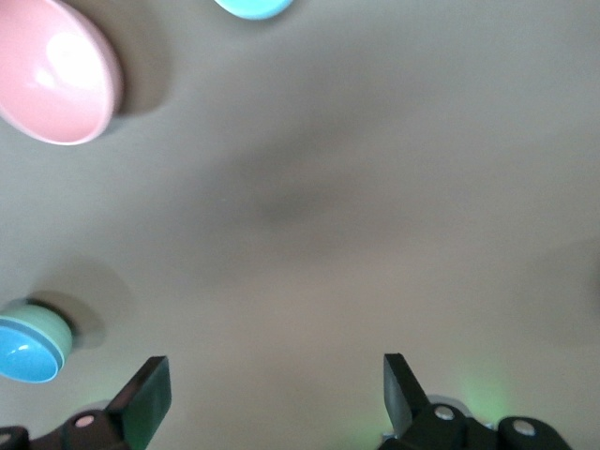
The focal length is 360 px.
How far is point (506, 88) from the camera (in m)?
0.326
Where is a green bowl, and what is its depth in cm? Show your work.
Position in the image: (49, 323)
Opposite edges: (36, 306), (36, 382)
Apparent size = 382 - 306 = 76 px
Actual size: about 12.6 cm
Depth = focal length * actual size / apparent size = 360 * 12.6 / 76 = 59.7 cm
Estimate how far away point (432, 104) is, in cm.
34.3
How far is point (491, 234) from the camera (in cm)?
40.5
